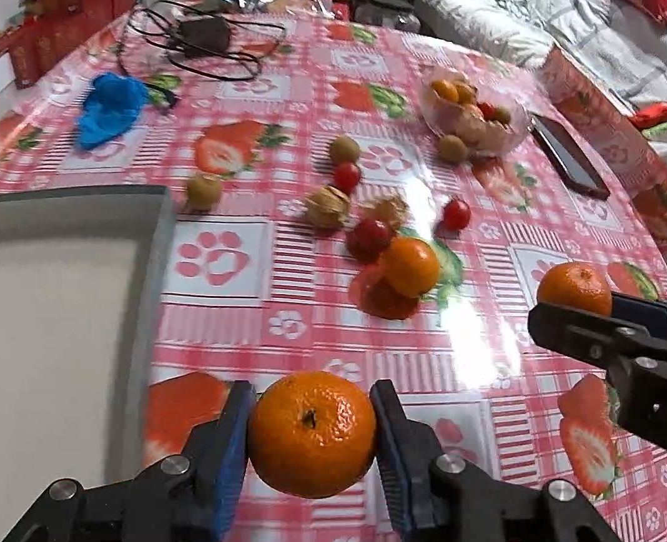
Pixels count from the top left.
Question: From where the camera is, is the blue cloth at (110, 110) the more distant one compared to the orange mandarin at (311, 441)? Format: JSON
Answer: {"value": true}

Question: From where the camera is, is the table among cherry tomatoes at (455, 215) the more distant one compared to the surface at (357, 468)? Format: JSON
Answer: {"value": true}

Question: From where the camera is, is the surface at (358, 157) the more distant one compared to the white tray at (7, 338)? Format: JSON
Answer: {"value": true}

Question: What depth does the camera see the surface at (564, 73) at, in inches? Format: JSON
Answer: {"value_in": 22}

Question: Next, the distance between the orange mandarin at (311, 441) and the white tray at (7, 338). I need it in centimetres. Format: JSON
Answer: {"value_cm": 21}

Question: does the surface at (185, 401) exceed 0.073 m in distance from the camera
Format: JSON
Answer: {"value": true}

